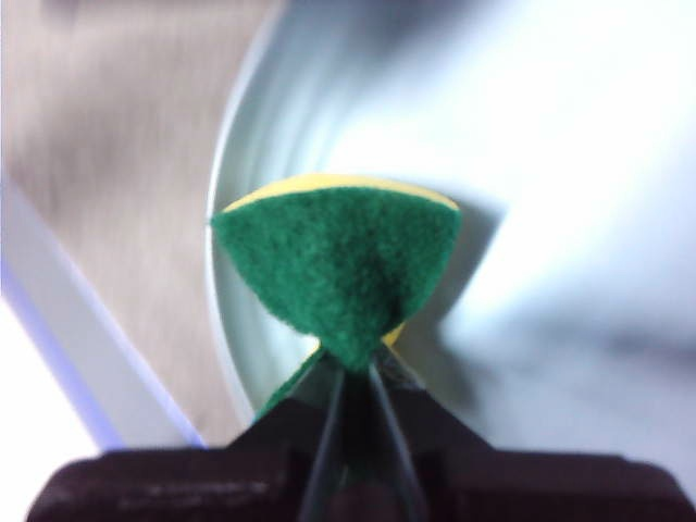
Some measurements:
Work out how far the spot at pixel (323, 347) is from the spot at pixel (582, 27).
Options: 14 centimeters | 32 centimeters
14 centimeters
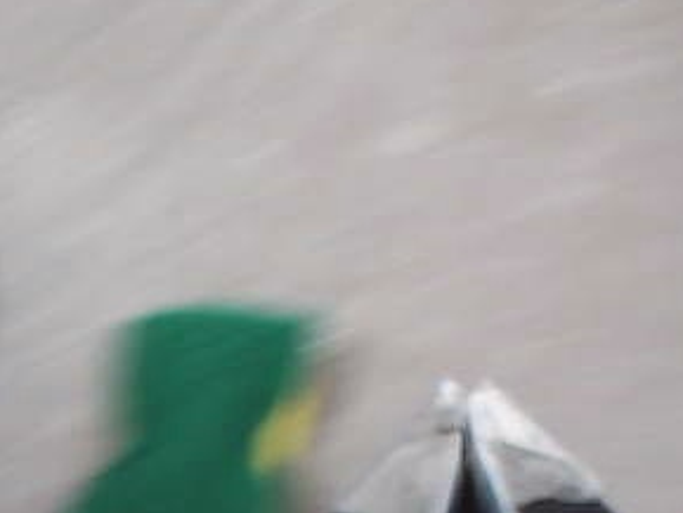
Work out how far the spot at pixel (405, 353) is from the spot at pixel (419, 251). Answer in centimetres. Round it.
6 centimeters
